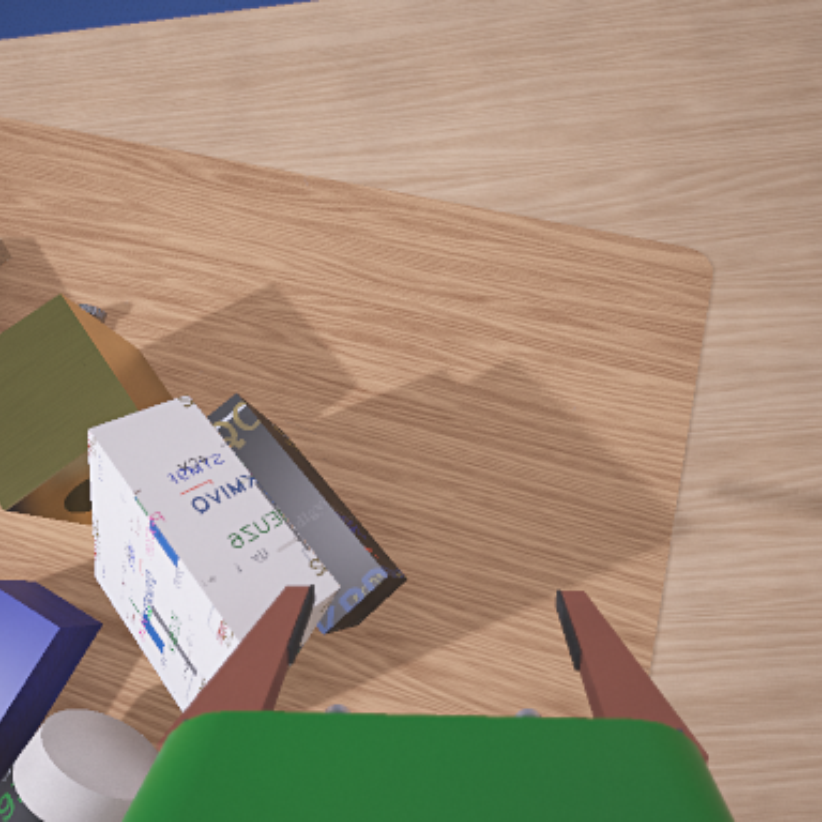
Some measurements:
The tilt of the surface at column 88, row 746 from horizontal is 90 degrees.
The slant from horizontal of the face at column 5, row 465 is 0 degrees.
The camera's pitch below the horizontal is 71 degrees.
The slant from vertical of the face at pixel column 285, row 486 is 90 degrees.
